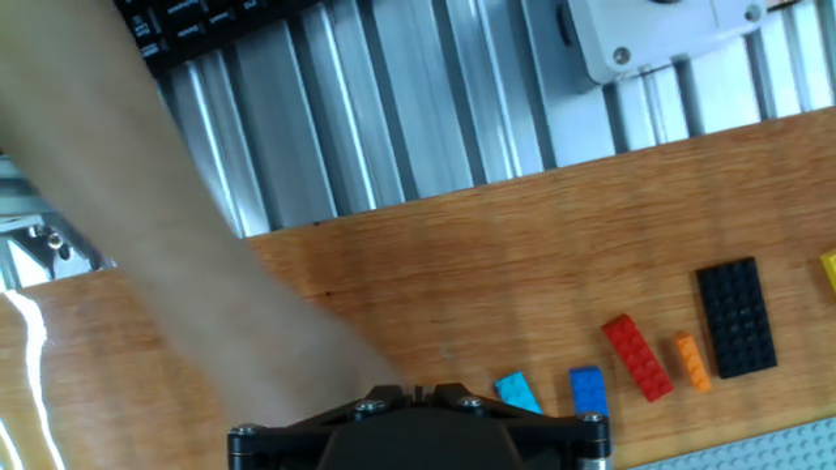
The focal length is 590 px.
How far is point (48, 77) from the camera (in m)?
0.230
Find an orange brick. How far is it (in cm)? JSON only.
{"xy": [687, 362], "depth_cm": 32.6}
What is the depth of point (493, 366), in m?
0.341
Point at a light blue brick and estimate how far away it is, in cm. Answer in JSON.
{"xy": [520, 391], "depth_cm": 33.6}
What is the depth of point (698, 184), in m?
0.326
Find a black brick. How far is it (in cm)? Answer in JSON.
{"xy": [736, 317], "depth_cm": 32.8}
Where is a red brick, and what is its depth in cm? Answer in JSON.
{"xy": [638, 355], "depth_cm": 32.7}
